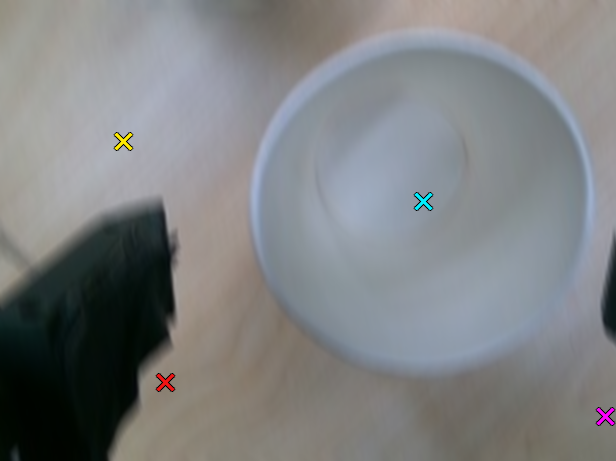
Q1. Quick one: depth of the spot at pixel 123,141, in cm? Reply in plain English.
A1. Depth: 19.3 cm.

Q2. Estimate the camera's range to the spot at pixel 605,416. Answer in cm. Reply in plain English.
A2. The depth is 20.4 cm.

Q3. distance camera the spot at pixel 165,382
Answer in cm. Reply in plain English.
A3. About 21.6 cm.

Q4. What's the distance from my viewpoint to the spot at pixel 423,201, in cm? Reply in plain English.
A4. It's roughly 18.9 cm from the lens.

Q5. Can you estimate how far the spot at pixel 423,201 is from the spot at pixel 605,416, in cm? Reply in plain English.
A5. Estimated: 11.6 cm.

